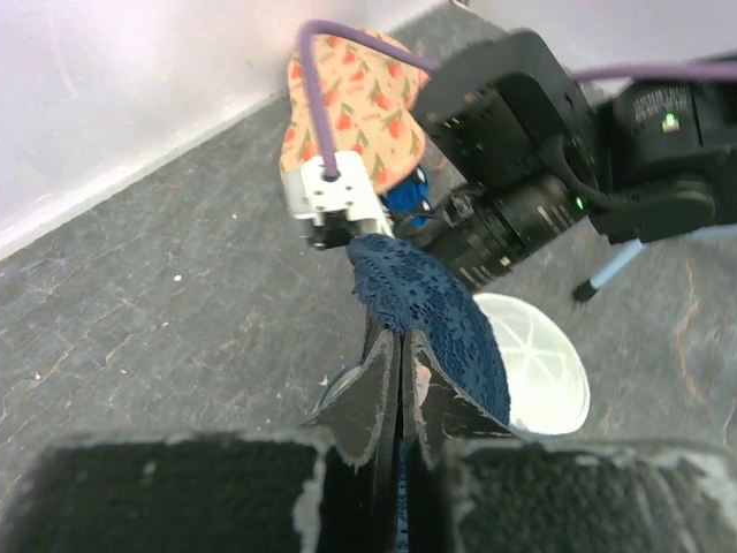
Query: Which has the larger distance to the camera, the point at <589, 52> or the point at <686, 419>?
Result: The point at <589, 52>
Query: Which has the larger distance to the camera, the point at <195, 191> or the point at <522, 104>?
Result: The point at <195, 191>
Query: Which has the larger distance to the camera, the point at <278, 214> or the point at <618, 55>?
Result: The point at <618, 55>
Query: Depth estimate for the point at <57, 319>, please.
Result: 53.8 centimeters
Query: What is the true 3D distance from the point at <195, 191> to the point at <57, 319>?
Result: 20.3 centimeters
